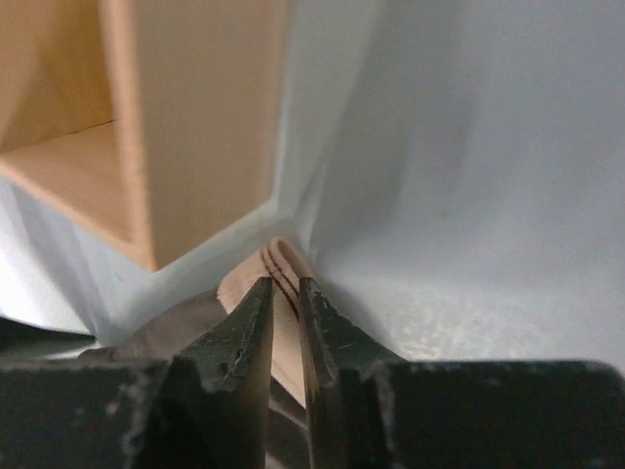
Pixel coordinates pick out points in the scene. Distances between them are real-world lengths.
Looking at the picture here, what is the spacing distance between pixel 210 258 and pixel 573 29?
0.488 ft

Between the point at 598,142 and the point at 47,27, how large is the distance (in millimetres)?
159

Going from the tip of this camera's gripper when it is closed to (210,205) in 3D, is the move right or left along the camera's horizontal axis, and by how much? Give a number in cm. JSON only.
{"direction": "left", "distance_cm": 2.0}

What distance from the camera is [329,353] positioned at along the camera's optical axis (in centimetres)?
8.1

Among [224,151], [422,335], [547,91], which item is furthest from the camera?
[422,335]

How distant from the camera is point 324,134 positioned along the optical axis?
127 millimetres

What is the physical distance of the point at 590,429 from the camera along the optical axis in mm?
33

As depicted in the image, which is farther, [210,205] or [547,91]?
[210,205]

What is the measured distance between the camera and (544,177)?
10.1cm

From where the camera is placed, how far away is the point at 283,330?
0.510 ft

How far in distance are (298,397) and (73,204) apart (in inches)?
4.32

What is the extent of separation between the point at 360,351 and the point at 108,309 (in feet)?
0.80

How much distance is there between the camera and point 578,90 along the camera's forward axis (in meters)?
0.09

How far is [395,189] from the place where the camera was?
0.12 m

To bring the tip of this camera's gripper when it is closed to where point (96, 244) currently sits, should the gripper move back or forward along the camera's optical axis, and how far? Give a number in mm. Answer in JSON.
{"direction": "forward", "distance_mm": 92}

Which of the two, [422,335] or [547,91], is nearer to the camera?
[547,91]

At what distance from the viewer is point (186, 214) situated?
4.43 inches

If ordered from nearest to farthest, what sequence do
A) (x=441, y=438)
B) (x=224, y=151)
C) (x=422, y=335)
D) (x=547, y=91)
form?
(x=441, y=438) < (x=547, y=91) < (x=224, y=151) < (x=422, y=335)

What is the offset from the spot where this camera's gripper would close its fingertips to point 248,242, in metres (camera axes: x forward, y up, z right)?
(0.018, 0.014, -0.016)

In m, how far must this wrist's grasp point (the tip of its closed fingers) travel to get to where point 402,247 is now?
0.04

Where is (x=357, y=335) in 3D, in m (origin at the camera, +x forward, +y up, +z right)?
(0.093, -0.022, 0.010)

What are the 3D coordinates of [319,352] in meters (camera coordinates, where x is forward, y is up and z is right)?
(0.083, -0.023, 0.001)

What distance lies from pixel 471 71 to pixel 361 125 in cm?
3.1

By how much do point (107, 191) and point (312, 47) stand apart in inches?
2.91

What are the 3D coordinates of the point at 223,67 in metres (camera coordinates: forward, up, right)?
(0.102, 0.041, -0.022)

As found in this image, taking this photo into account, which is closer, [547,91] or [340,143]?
[547,91]

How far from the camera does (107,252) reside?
0.24 metres
